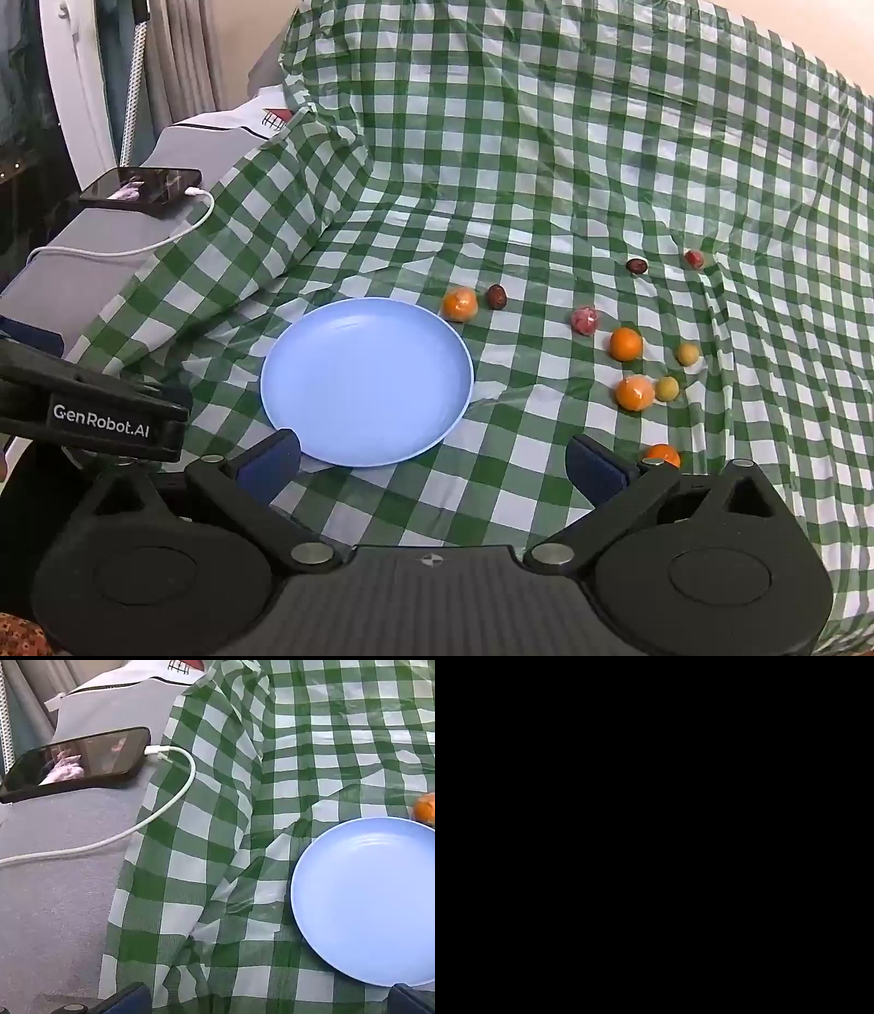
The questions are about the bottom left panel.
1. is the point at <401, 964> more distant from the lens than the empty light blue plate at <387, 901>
No.
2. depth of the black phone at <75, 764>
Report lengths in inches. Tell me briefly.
The distance from the camera to the black phone at <75, 764> is 13.0 in.
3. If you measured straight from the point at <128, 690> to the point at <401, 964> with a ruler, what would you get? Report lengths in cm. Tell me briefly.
Between the point at <128, 690> and the point at <401, 964>, the distance is 44.7 cm.
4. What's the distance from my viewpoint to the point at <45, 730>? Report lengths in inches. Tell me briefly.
Relative to the camera, the point at <45, 730> sits at a depth of 31.3 in.
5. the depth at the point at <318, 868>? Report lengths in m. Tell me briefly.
In this image, the depth of the point at <318, 868> is roughly 0.371 m.
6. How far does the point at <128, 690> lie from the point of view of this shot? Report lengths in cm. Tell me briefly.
The point at <128, 690> is at a depth of 44.0 cm.
